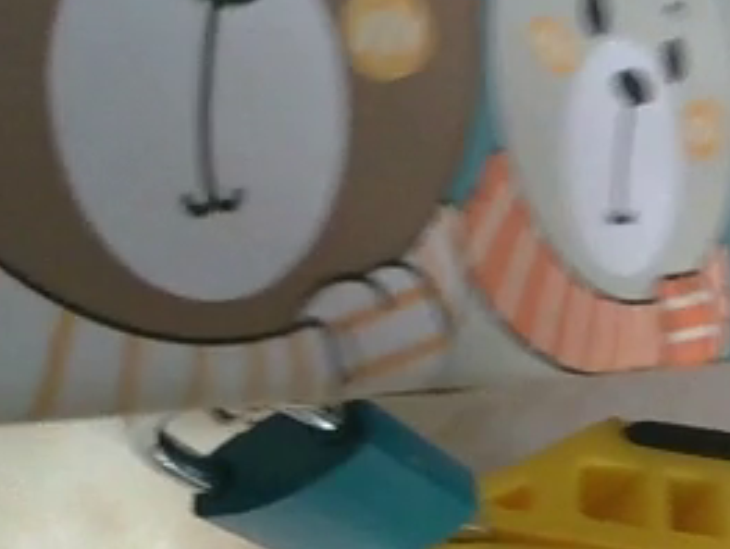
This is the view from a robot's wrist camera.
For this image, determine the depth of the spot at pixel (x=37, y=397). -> 3 inches
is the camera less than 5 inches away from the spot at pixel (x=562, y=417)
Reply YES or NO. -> NO
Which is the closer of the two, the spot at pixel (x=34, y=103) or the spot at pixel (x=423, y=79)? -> the spot at pixel (x=34, y=103)
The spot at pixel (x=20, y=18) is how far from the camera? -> 3 inches
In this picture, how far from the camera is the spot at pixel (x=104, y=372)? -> 3 inches
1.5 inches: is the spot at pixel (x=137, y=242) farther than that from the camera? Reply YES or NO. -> YES
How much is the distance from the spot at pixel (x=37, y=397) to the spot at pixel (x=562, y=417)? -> 6 inches
